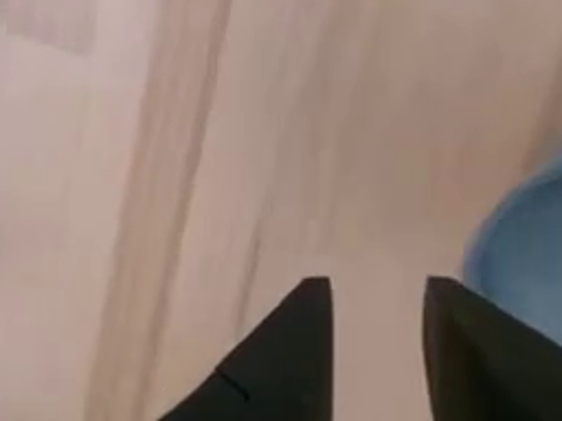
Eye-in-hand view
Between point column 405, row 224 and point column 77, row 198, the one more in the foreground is point column 405, row 224.
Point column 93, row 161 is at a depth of 21.4 cm.
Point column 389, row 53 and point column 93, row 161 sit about 9.6 cm from each other.
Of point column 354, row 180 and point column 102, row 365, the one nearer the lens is point column 354, row 180.
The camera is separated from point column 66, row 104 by 21.5 cm.
